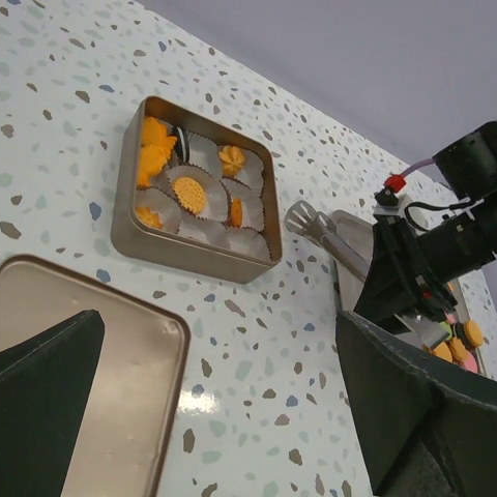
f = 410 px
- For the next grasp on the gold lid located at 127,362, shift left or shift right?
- Left
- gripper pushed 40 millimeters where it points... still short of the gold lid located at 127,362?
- Yes
